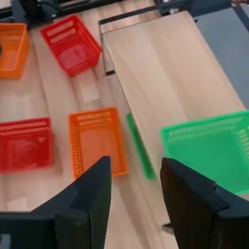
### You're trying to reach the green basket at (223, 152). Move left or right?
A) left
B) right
B

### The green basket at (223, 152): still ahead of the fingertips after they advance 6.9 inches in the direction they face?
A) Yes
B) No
A

